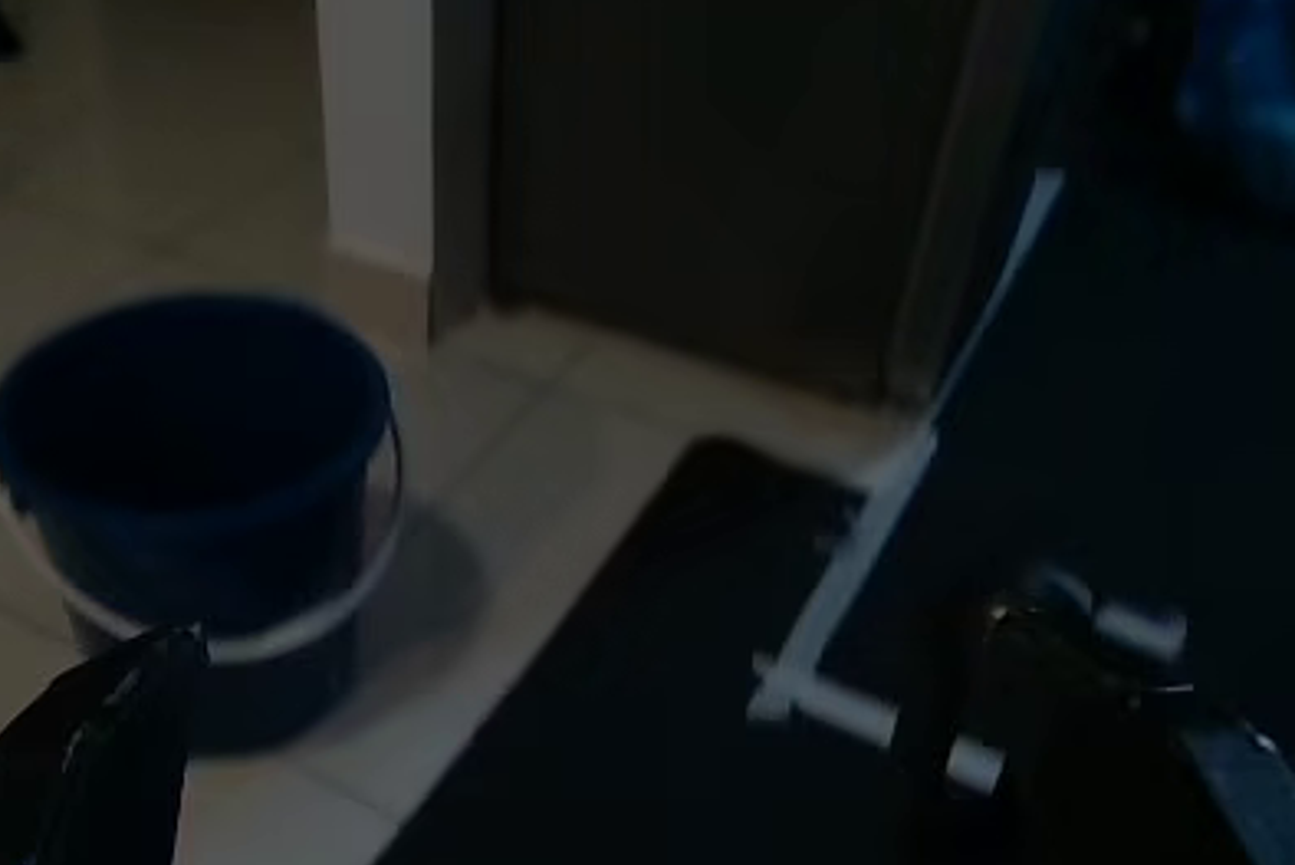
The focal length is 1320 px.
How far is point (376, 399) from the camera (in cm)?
85.3
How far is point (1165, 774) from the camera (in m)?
0.082
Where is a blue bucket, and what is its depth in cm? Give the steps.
Pixel: (195, 485)
Endpoints: (129, 305), (331, 708)
Span in pixels = √((331 - 129)² + (708 - 305)²) = 451 px
Actual span ≈ 31.9 cm
Depth = focal length · actual span / span in pixels = 1320 · 31.9 / 451 = 93.4 cm
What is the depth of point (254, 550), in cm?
80.0
